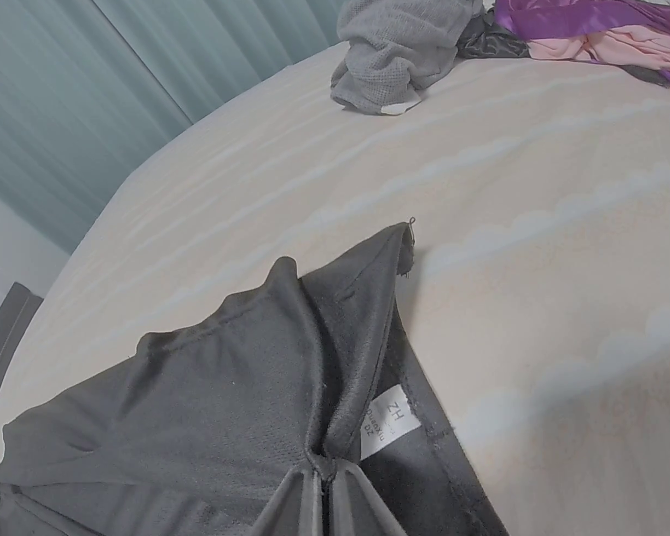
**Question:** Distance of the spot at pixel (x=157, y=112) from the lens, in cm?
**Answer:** I'd estimate 125.7 centimetres.

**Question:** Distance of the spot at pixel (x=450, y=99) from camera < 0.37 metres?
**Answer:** yes

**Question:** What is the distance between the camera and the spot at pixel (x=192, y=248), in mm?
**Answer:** Around 269 millimetres.

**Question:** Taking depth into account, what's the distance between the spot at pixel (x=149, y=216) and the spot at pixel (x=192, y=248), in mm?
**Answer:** 257 millimetres or so.

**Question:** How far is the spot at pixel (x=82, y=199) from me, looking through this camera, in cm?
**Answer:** The depth is 152.0 centimetres.

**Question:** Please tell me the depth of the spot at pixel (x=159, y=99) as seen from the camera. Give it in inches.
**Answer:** Approximately 47.8 inches.

